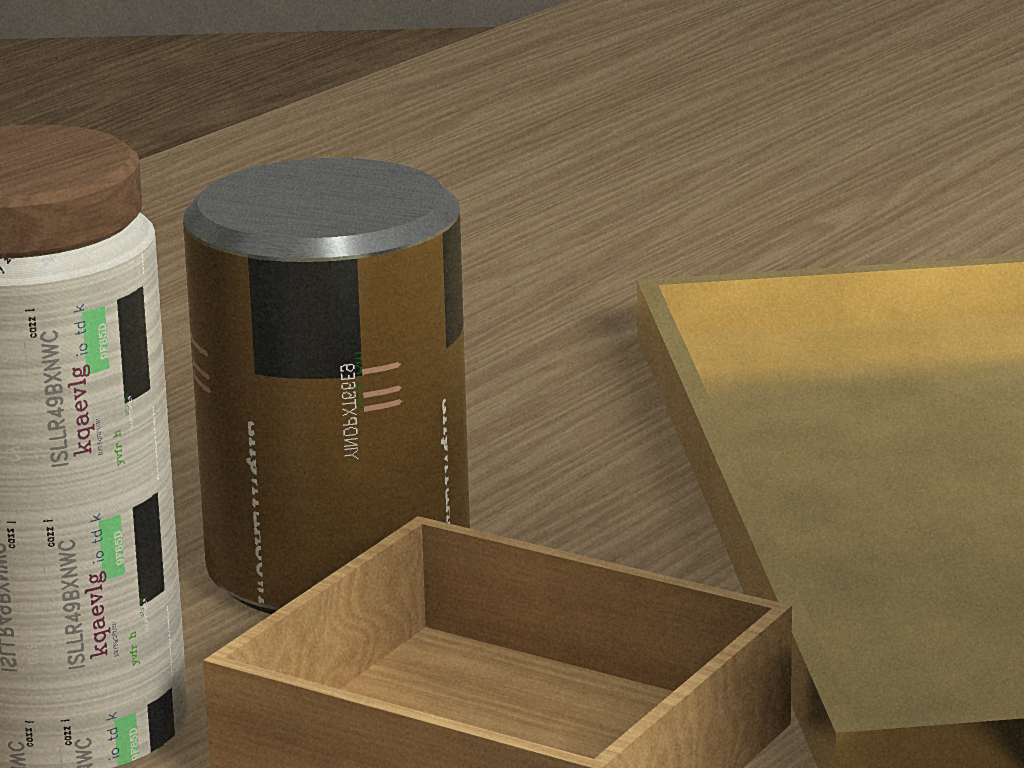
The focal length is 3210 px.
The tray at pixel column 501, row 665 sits 0.836 meters from the camera.
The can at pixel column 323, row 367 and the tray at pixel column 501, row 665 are 0.090 meters apart.
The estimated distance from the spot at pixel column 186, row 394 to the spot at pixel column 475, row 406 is 0.093 meters.
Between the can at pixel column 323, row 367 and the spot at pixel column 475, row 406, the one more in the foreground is the can at pixel column 323, row 367.
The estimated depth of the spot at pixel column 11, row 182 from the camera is 0.738 meters.
